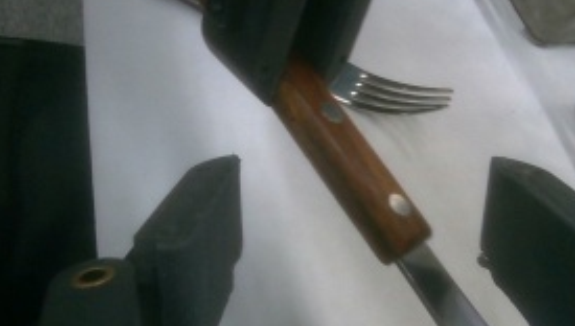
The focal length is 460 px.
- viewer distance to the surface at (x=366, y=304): 6 inches
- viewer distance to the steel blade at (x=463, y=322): 4 inches
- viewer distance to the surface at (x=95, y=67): 7 inches
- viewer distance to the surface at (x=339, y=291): 6 inches
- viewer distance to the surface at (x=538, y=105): 9 inches
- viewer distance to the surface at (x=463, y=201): 8 inches
